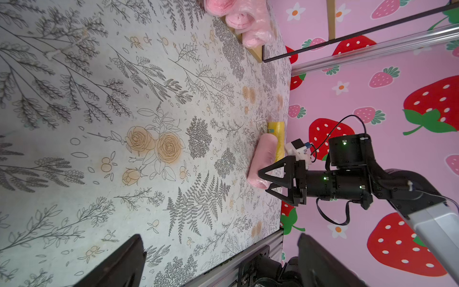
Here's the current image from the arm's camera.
Operator: Before grasping the pink trash-bag roll at (x=263, y=159), does the gripper need to go left?
1) Yes 2) No
Robot: 2
Operator: Measured only along the gripper's pointing direction, how far away from the fingertips is the pink trash-bag roll at (x=263, y=159)?
1) 28.9 centimeters 2) 55.8 centimeters
Robot: 1
